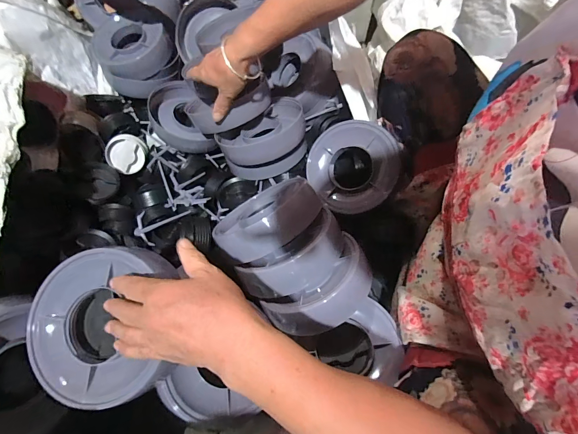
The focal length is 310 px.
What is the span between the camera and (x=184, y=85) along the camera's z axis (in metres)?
0.64

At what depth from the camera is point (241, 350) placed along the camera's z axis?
0.22m

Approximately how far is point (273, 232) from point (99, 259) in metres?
0.18

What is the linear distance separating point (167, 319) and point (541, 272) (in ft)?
0.83

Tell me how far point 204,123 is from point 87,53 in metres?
0.40

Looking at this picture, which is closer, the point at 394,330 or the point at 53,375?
the point at 53,375

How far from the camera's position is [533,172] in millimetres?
166

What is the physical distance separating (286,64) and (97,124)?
38.6 centimetres

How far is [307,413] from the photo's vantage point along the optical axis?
20.9cm

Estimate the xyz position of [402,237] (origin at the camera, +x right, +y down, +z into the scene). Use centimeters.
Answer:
(16.6, 2.9, 44.9)

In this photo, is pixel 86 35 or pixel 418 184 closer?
pixel 418 184

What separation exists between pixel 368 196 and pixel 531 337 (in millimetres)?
319

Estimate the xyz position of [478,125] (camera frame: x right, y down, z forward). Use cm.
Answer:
(16.0, -7.7, 25.9)

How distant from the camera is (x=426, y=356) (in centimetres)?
34.8

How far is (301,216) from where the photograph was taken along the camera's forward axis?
1.283 ft

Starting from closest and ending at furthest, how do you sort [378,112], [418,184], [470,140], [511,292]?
[511,292] → [470,140] → [418,184] → [378,112]

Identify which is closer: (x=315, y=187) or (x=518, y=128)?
(x=518, y=128)

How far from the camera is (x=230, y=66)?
427 mm

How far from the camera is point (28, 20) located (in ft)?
1.87

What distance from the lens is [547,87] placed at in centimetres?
19.1

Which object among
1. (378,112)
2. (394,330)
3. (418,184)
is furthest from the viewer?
(378,112)

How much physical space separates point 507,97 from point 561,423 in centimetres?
21.0

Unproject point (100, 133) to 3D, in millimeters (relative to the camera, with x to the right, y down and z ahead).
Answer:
(-362, -160, 592)
